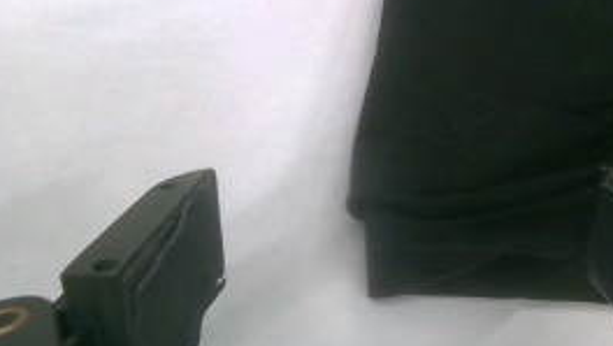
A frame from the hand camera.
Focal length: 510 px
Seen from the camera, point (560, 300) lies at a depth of 15.1 centimeters.
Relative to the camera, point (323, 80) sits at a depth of 16.9 centimeters.
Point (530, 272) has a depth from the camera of 14.1 centimeters.
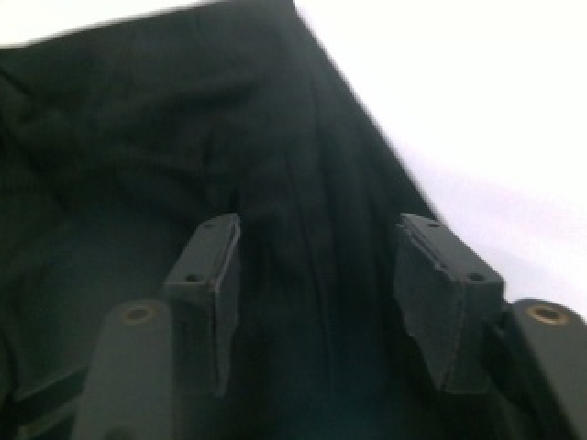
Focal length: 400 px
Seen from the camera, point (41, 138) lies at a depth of 19.8 centimeters.
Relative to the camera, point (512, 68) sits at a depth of 21.8 centimeters.
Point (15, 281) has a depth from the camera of 15.6 centimeters.
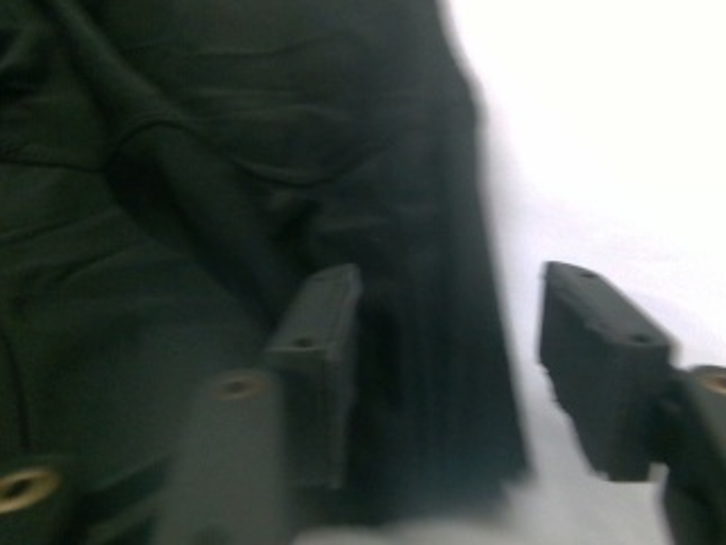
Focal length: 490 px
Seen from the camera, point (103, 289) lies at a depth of 17.9 centimeters.
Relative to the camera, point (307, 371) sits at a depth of 7.3 centimeters.
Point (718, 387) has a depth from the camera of 6.3 centimeters.
